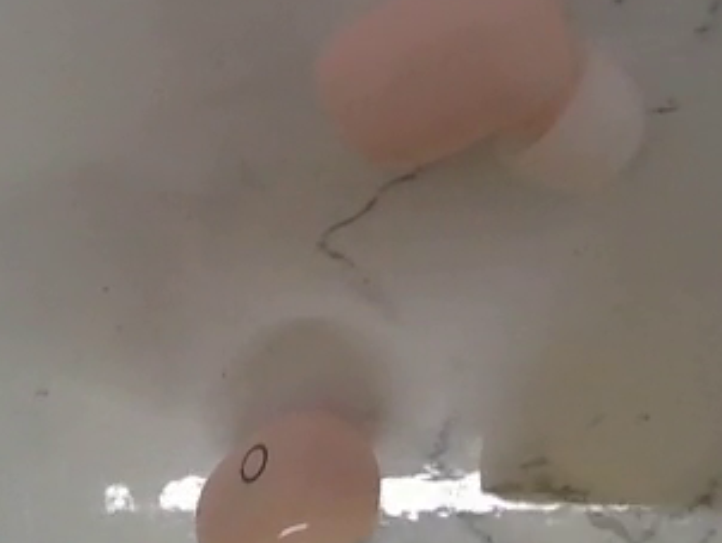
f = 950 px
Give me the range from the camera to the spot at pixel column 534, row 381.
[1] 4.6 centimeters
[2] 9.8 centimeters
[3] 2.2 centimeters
2
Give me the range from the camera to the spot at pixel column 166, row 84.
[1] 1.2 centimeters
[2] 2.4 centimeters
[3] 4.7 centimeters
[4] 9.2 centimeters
4
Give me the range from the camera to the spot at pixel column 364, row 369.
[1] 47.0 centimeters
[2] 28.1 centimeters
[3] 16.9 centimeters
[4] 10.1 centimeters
4
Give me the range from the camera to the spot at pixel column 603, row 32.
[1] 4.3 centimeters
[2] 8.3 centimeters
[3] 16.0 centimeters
2
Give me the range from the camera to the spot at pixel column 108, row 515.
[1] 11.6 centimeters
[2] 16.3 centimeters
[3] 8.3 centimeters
1
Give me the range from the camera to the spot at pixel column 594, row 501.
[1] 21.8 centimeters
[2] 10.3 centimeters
2
